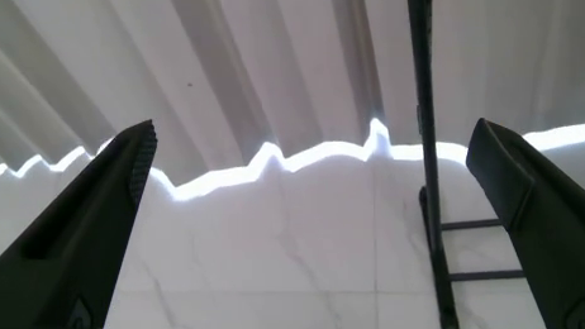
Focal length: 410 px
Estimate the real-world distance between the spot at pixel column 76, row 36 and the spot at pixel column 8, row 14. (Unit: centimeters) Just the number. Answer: 30.8
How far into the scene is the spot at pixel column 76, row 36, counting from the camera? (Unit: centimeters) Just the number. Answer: 100.9
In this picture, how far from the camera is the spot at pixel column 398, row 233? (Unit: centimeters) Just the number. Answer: 108.3
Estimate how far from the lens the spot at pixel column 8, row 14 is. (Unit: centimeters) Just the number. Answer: 112.4
